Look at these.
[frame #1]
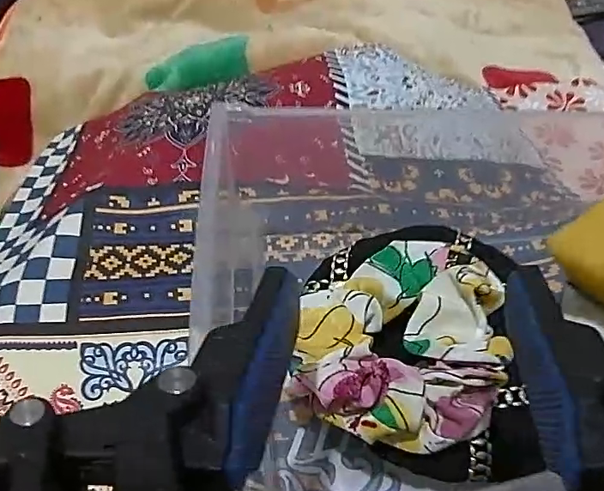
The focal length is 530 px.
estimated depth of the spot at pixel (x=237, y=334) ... 10.1 cm
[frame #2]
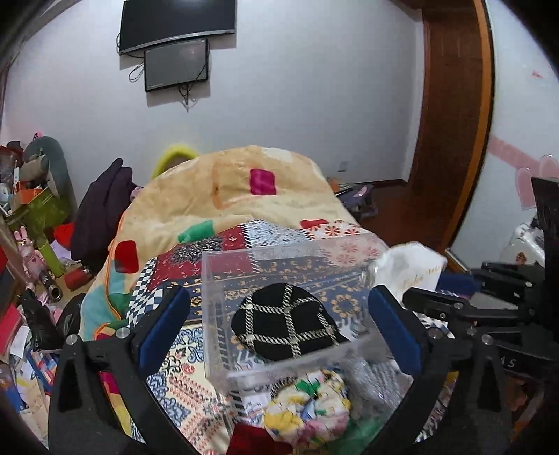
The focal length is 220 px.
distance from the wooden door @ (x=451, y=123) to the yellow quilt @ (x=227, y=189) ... 193.1 cm
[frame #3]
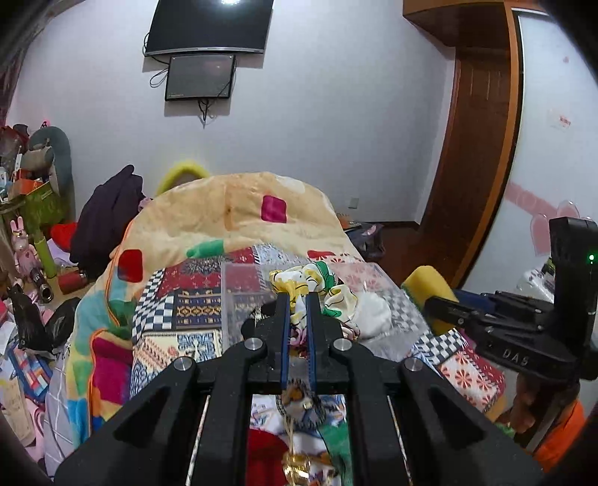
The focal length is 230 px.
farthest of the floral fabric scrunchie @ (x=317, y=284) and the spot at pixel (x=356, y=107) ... the spot at pixel (x=356, y=107)
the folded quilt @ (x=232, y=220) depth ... 65.5 cm
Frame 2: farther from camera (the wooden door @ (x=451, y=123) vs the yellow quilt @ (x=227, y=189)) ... the wooden door
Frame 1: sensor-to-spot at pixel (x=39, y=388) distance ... 20.6 cm
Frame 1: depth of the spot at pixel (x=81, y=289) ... 24.0 cm
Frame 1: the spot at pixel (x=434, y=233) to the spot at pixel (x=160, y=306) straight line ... 12.6 cm
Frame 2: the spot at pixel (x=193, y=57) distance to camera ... 88.1 cm
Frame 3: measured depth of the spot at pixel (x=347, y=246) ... 72.3 cm
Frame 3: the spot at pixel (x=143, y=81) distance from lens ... 88.2 cm
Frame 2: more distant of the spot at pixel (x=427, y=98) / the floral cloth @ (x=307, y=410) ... the spot at pixel (x=427, y=98)
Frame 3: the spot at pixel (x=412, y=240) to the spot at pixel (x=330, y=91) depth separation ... 71.6 cm
